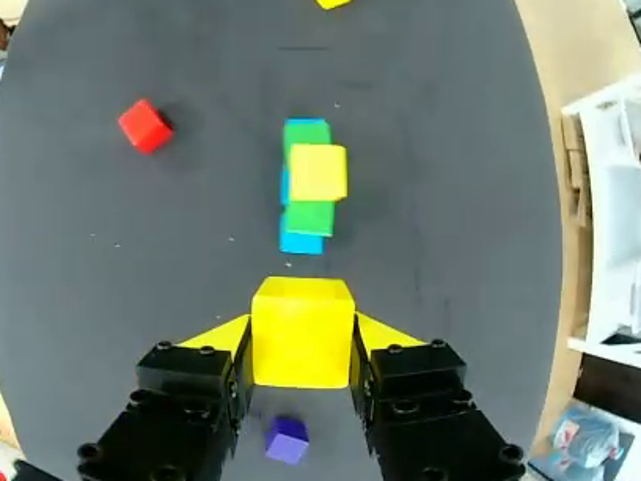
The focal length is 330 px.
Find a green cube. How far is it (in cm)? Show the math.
Position in the image: (311, 217)
Edge pixels: (286, 219), (333, 219)
Span in the image = 333 − 286 = 47 px
True span ≈ 3.2 cm
Distance from the camera = focal length × true span / span in the image = 330 × 3.2 / 47 = 22.5 cm
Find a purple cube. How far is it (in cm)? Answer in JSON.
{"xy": [288, 440], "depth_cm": 22.6}
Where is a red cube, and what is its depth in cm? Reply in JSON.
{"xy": [143, 126], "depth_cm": 23.8}
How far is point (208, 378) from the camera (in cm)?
6.6
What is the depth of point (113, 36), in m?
0.269
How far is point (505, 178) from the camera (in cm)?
31.7
